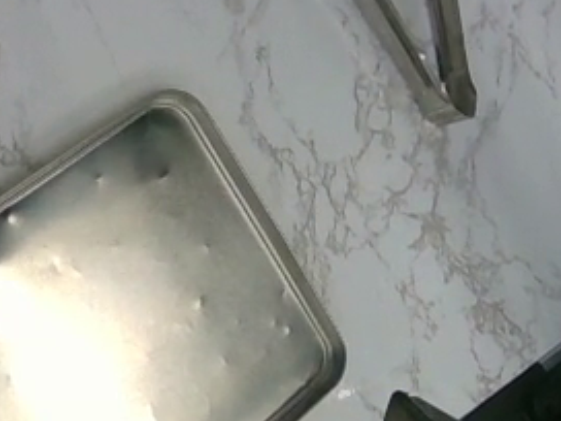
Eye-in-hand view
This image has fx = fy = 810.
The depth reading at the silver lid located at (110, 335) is 39.0 centimeters.
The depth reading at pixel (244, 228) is 43.9 centimeters.
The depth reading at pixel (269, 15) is 46.4 centimeters.
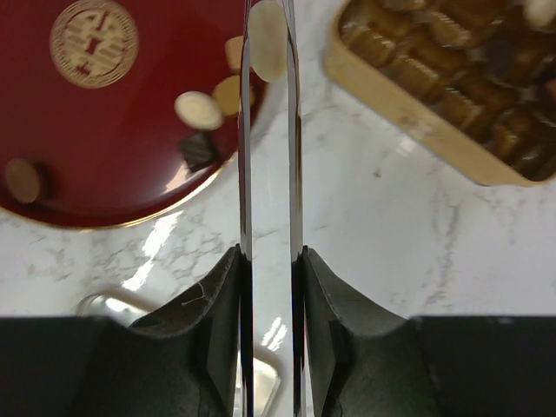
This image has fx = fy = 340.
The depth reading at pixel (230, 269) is 11.6 centimeters.
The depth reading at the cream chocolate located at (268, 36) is 18.0 centimeters.
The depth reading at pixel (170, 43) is 27.3 centimeters.
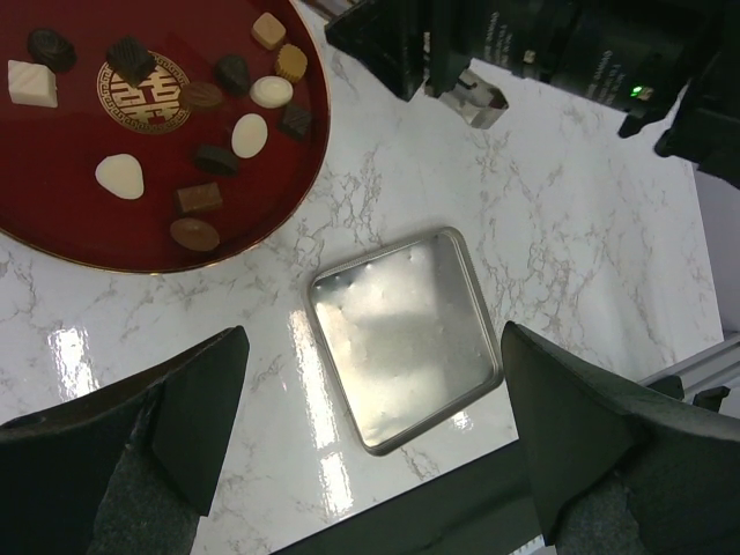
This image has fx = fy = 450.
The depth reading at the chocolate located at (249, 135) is 38.3 centimeters.
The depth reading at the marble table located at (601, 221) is 60.8 centimeters.
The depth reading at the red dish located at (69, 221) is 33.6 centimeters.
